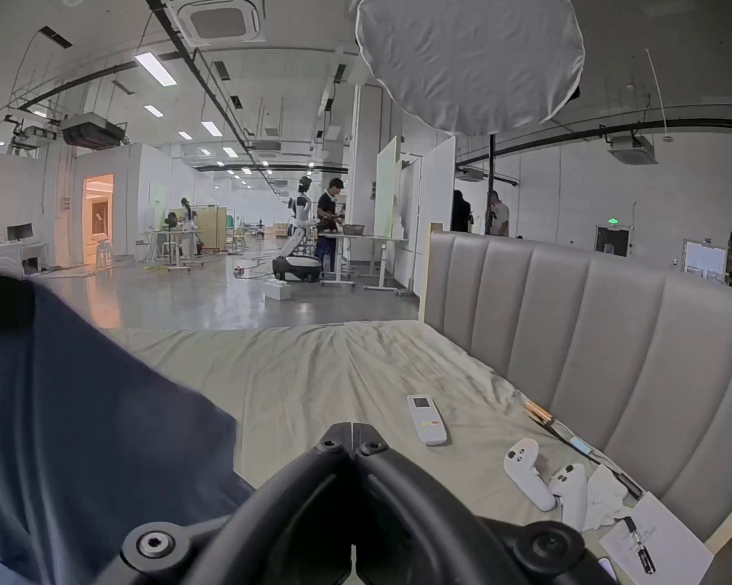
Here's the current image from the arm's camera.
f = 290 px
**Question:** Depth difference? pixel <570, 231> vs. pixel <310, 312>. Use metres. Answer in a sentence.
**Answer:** The range offset of pixel <570, 231> beyond pixel <310, 312> is 3.50 m.

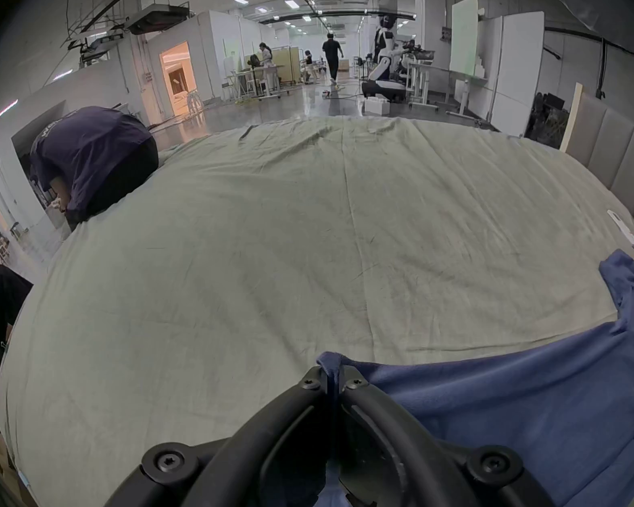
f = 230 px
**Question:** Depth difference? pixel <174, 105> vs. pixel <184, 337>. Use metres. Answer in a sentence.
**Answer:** The range offset of pixel <174, 105> beyond pixel <184, 337> is 4.68 m.

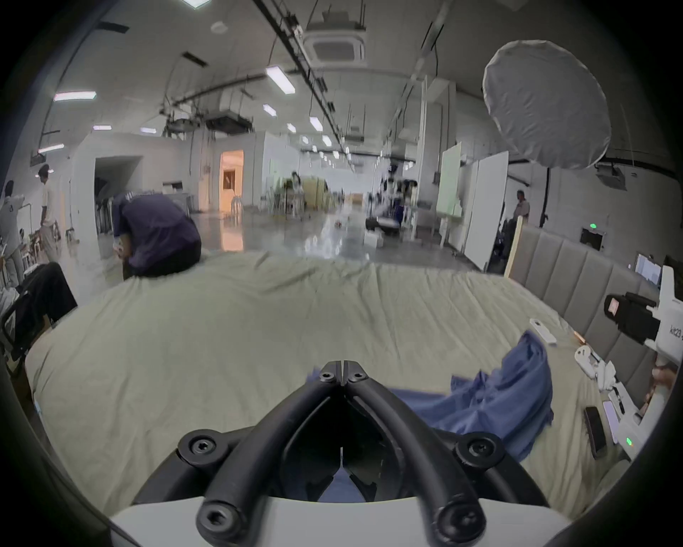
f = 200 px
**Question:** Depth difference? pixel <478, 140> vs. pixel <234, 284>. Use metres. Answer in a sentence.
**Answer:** The range offset of pixel <478, 140> beyond pixel <234, 284> is 3.98 m.

